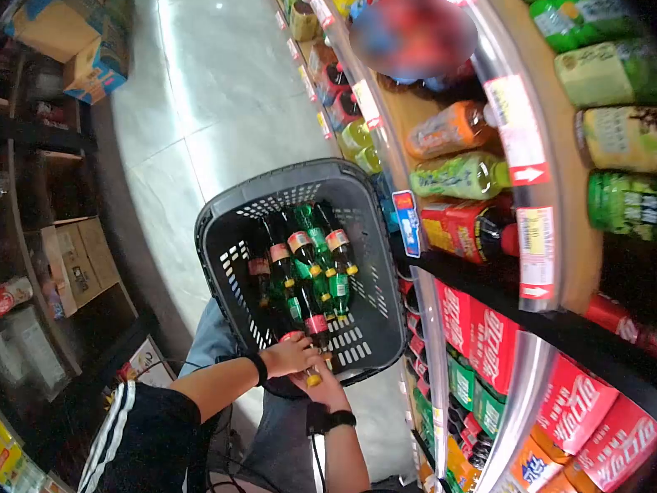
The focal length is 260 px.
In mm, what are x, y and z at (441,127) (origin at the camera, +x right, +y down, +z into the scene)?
(161, -167, 309)

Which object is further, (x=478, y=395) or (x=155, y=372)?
(x=155, y=372)

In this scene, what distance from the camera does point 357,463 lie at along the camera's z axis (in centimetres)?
32.9

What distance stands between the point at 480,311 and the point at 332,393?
0.318 meters

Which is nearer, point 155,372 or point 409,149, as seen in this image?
point 409,149

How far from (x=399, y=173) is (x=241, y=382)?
17.08 inches

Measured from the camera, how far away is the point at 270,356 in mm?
425

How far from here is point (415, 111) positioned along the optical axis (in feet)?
1.393

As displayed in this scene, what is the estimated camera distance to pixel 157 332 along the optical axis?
83.6cm

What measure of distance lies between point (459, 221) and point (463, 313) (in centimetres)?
17.4

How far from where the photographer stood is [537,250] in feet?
0.606

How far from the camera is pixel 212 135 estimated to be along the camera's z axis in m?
0.839

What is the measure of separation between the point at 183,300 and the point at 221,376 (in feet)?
2.361

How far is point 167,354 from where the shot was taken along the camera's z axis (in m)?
0.846

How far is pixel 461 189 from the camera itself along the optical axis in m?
0.310

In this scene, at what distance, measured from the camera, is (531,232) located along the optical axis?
0.185m

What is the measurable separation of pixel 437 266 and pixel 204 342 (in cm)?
51.5

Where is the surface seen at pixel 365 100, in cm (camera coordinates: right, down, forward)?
(7.1, -27.5, 42.7)

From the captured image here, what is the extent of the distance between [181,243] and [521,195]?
0.980 meters

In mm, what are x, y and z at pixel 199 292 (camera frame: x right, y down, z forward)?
(-469, 166, 841)
